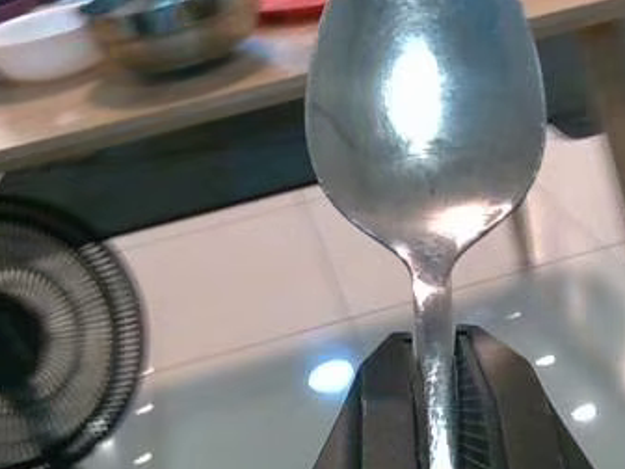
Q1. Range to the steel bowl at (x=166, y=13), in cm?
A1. about 62.1 centimeters

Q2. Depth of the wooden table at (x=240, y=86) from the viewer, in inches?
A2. about 23.7 inches

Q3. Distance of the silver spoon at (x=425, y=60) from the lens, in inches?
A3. about 4.9 inches

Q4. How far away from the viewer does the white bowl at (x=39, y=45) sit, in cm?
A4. about 72.1 centimeters

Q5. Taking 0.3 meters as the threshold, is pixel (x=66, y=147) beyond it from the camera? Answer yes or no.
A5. yes

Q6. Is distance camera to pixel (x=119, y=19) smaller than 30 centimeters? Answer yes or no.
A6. no

